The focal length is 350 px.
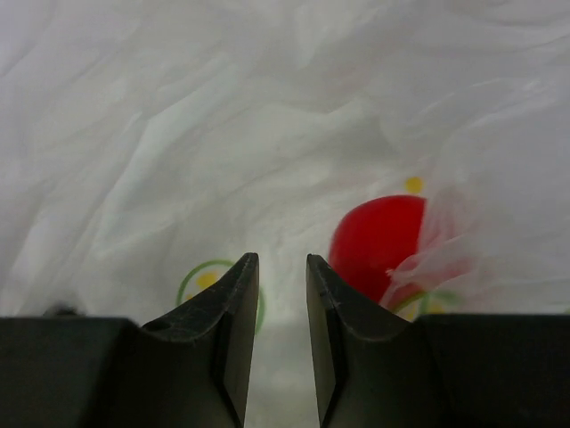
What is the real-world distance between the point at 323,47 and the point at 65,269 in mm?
246

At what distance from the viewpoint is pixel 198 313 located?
84mm

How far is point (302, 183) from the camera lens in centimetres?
23.2

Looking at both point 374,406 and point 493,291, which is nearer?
point 374,406

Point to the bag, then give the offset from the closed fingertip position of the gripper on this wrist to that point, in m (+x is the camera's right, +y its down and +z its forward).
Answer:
(223, 116), offset (-0.041, -0.088, 0.097)

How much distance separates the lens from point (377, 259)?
0.181 m

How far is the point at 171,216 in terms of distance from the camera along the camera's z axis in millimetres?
250

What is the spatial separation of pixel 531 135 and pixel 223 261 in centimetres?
22.2

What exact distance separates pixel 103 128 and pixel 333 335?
25.3cm

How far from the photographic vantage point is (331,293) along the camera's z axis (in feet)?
0.320

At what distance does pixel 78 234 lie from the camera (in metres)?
0.261

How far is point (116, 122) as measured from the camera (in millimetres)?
258

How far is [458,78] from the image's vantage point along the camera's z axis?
0.227 metres

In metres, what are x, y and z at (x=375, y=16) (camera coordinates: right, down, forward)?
(0.063, -0.132, 0.234)

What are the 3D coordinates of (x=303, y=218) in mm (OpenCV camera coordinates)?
(14, 3, 230)

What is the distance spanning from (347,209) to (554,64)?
0.548ft

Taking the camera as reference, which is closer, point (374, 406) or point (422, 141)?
point (374, 406)
